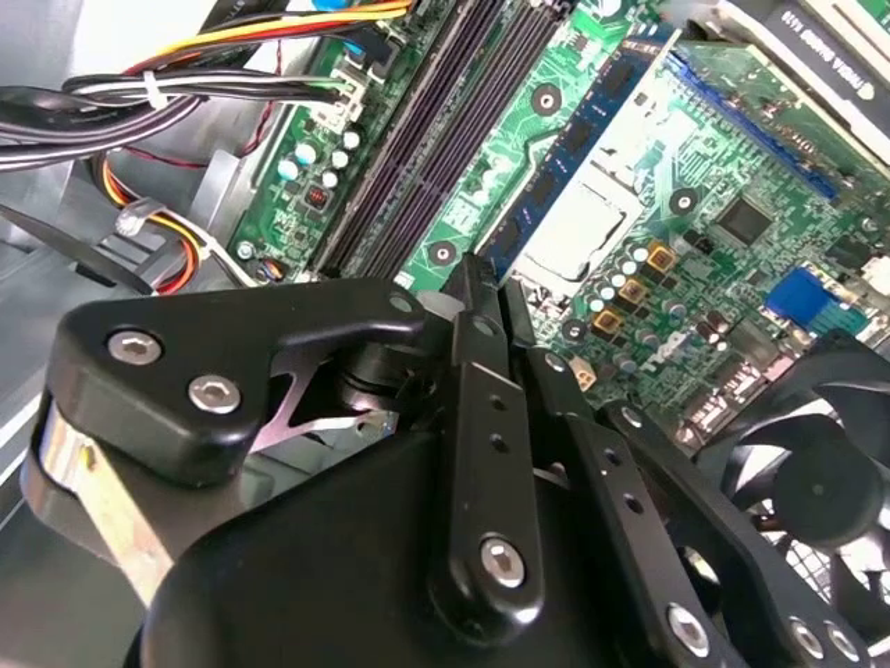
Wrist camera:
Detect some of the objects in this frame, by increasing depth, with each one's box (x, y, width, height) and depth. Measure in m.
black cable bundle: [0, 11, 373, 162]; 0.158 m
black cooling fan: [697, 333, 193, 311]; 0.185 m
green motherboard: [231, 0, 659, 436]; 0.232 m

